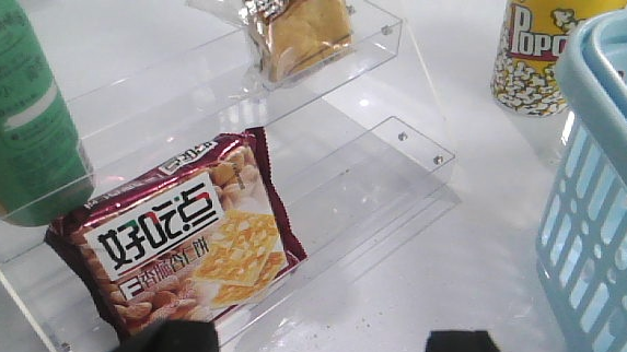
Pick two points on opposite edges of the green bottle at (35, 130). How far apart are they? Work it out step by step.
True size ≈ 10.6 cm
Edge pixels: (35, 35), (35, 225)
Apparent size = 225 − 35 = 190 px
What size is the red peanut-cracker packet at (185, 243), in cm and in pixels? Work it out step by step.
True size ≈ 13.6 cm
Edge pixels: (91, 293), (278, 196)
Apparent size = √((278 − 91)² + (293 − 196)²) = 211 px
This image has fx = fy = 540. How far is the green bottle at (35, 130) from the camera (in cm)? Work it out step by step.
Depth = focal length × true size / apparent size = 540 × 10.6 / 190 = 30.1 cm
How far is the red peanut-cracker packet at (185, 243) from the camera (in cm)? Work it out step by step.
Depth = focal length × true size / apparent size = 540 × 13.6 / 211 = 34.8 cm
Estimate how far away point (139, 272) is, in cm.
32.3
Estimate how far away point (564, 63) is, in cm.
31.2
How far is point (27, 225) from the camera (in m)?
0.316
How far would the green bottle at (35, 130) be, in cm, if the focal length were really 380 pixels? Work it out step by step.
Depth = focal length × true size / apparent size = 380 × 10.6 / 190 = 21.2 cm
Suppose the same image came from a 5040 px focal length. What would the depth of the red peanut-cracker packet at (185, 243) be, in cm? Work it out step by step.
Depth = focal length × true size / apparent size = 5040 × 13.6 / 211 = 324.9 cm
